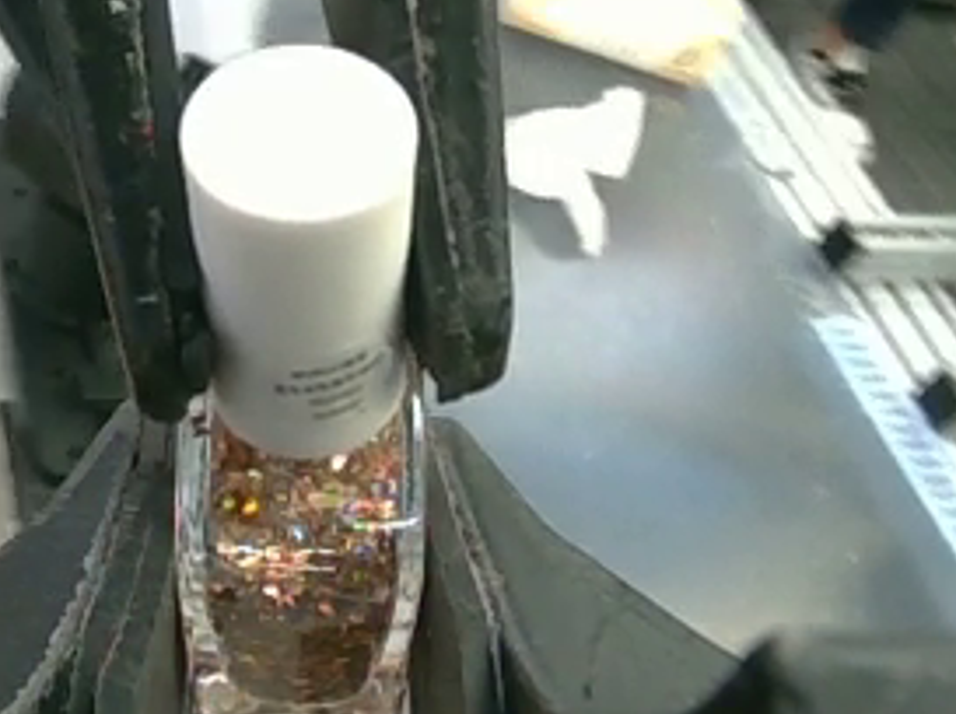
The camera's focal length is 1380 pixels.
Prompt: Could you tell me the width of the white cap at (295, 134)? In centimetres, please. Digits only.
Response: 1.4

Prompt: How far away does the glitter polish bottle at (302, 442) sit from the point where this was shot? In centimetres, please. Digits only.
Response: 10.6

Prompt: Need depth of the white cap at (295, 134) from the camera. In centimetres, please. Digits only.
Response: 8.9

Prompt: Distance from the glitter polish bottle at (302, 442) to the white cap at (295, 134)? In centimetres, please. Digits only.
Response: 2.8

